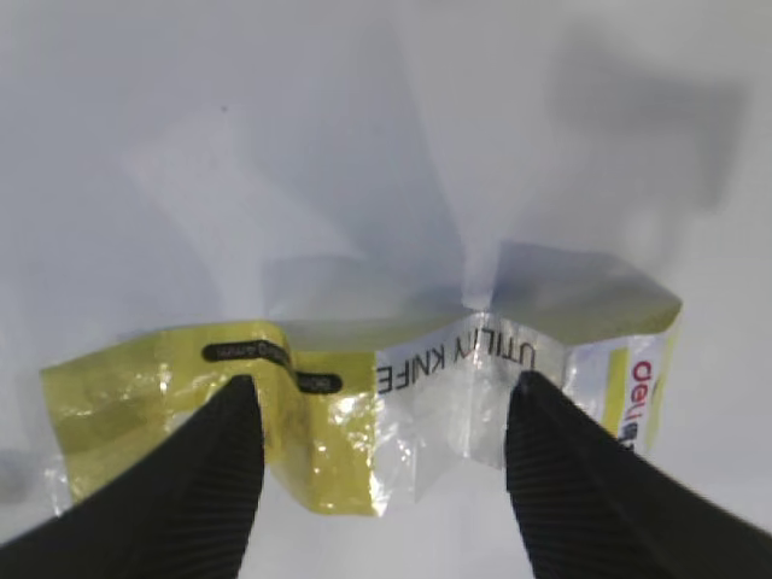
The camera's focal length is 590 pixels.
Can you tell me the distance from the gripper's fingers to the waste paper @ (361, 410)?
6mm
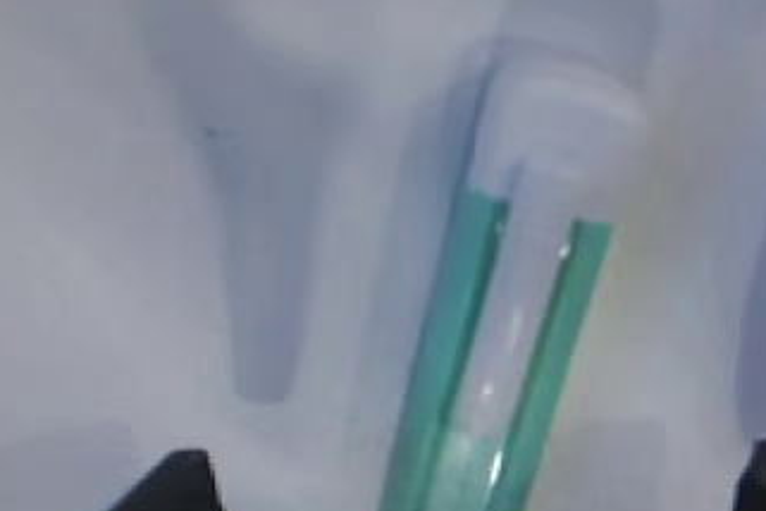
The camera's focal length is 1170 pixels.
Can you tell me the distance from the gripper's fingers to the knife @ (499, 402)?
11mm
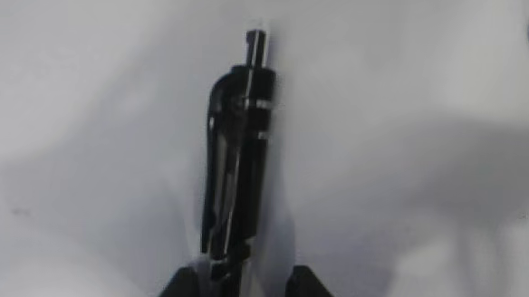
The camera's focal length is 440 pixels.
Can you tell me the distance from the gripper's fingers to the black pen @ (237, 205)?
23mm
